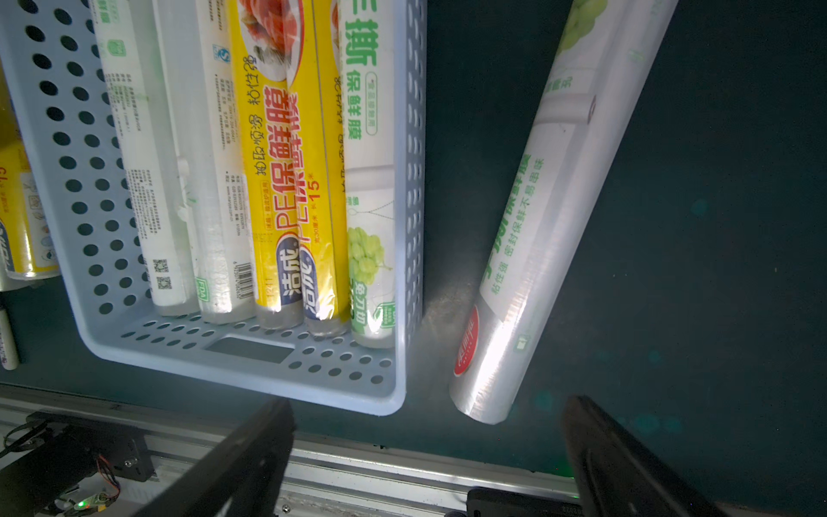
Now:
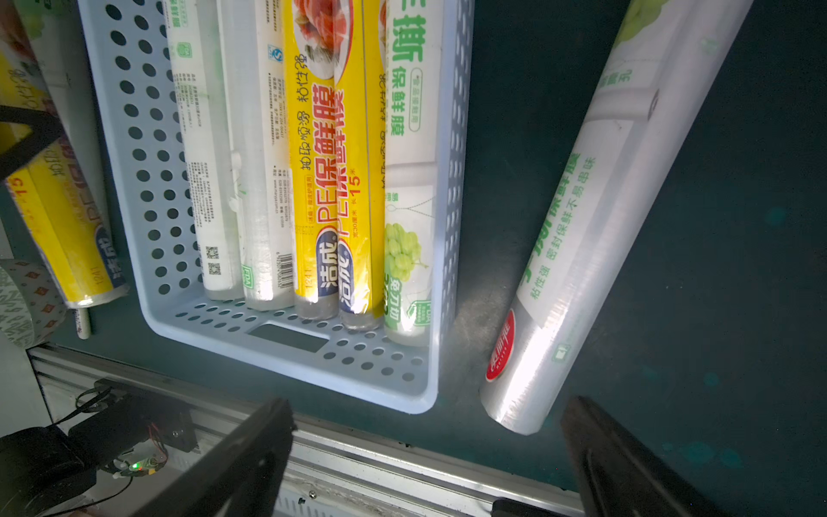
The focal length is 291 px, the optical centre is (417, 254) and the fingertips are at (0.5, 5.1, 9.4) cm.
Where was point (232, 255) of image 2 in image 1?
[184, 267]
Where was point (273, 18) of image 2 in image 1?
[218, 16]
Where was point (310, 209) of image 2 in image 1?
[268, 216]
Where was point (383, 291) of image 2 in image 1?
[348, 295]
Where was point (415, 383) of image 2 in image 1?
[384, 385]
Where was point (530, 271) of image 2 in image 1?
[491, 267]
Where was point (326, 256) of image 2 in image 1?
[287, 263]
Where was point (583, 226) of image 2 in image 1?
[535, 223]
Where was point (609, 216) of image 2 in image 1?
[559, 213]
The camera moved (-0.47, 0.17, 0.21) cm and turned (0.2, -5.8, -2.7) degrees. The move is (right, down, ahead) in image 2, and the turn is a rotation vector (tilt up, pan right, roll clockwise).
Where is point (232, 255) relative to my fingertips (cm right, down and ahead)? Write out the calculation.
Same point in image 1: (184, 267)
Lens distortion: small
Without the rotation = (184, 267) rotated by (-0.2, 5.8, 2.7) degrees = (228, 258)
Parallax in x = 228 − 232 = -4 px, too small to triangulate
Estimated depth ≈ 24.8 cm
Right of the camera = (x − centre x) × depth ÷ focal length = (232 − 417) × 24.8 ÷ 291 = -15.8 cm
Down from the camera = (y − centre y) × depth ÷ focal length = (255 − 254) × 24.8 ÷ 291 = 0.1 cm
From the fingertips = (right, down, depth) − fingertips = (-15.8, 0.1, 24.8) − (0.5, 5.1, 9.4) = (-16.3, -5.0, 15.4) cm
Between the fingers? no
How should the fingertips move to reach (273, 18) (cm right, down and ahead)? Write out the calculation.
Same point in image 1: (218, 16)
Lens distortion: small
Without the rotation = (218, 16) rotated by (-0.2, 5.8, 2.7) degrees = (269, 24)
Parallax in y = 24 − 18 = 6 px, too small to triangulate
Estimated depth ≈ 19.3 cm
Right of the camera ≈ -9.6 cm
Down from the camera ≈ -14.7 cm
From the fingertips = (right, down, depth) − fingertips = (-9.6, -14.7, 19.3) − (0.5, 5.1, 9.4) = (-10.1, -19.8, 9.9) cm
Between the fingers? no
